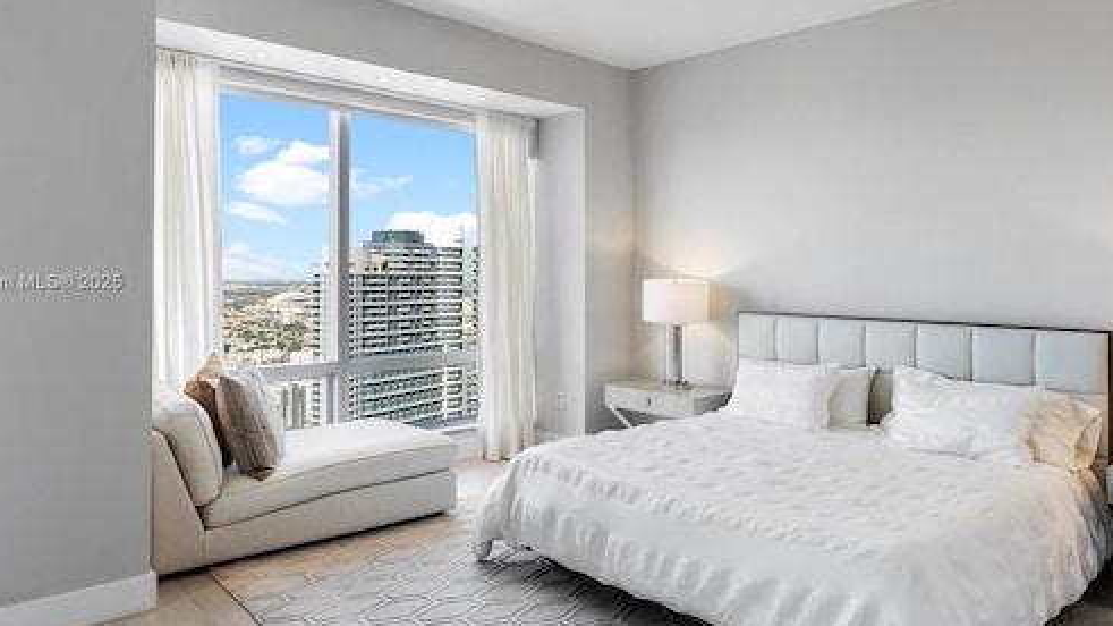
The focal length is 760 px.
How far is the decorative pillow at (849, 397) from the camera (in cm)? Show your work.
Endpoints: (855, 367), (846, 428)
Real size ≈ 33.1 cm
Size in the image = √((855 - 846)² + (428 - 367)²) = 62 px
Distance = focal length × real size / size in the image = 760 × 33.1 / 62 = 405.7 cm
